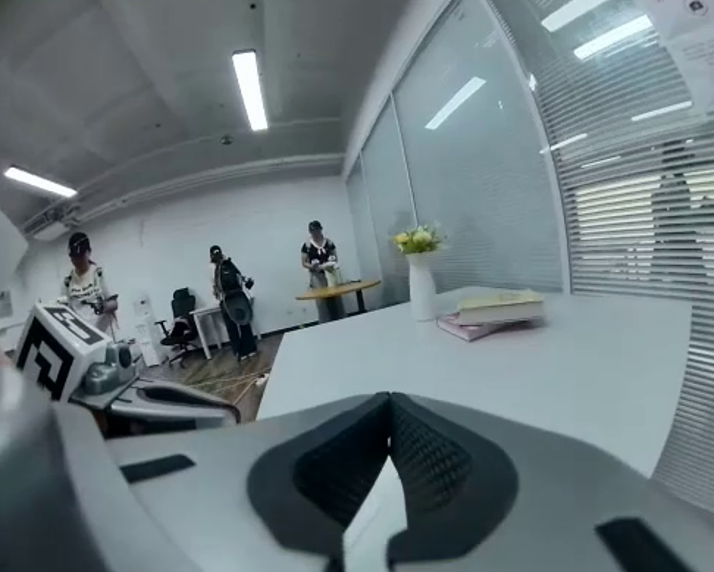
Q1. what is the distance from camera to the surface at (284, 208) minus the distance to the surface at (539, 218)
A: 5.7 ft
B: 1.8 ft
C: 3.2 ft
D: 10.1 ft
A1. D

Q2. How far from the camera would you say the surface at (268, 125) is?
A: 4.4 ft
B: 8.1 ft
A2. B

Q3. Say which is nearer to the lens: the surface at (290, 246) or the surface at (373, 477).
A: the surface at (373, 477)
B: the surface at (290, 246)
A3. A

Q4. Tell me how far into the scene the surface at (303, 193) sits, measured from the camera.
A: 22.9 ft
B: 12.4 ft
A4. B

